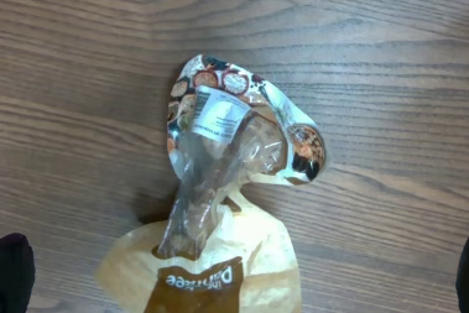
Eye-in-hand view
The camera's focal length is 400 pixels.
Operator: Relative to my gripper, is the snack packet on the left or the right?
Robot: Left
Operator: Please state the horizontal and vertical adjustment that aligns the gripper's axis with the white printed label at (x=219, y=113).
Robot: 1.4 cm left; 5.3 cm down
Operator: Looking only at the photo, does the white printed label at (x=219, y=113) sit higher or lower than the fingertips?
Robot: Higher
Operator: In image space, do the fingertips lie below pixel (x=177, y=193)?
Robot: Yes
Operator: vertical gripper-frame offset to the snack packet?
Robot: 15.4 cm down
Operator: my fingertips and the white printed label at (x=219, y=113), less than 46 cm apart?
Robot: Yes
